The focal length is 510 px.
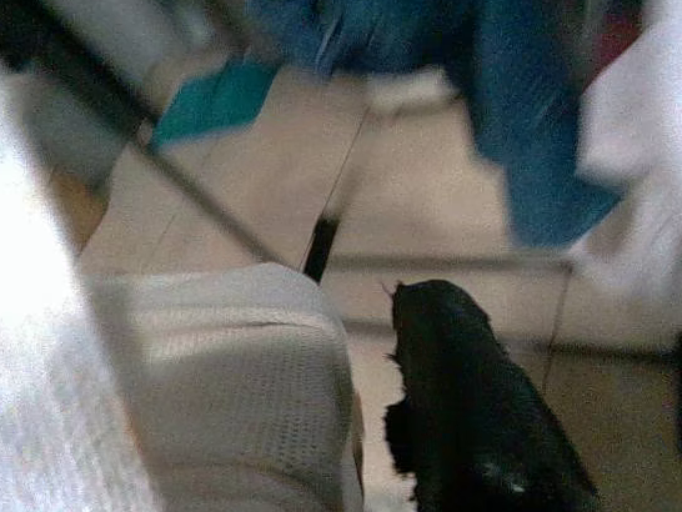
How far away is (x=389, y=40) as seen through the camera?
301 mm

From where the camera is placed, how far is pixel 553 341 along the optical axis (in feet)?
2.604

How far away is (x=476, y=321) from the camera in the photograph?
0.084 meters

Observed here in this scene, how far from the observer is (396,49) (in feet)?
1.007

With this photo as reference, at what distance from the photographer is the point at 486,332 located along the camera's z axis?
7.9 cm

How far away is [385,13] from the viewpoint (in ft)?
0.935

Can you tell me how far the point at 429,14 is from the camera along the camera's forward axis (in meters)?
0.292
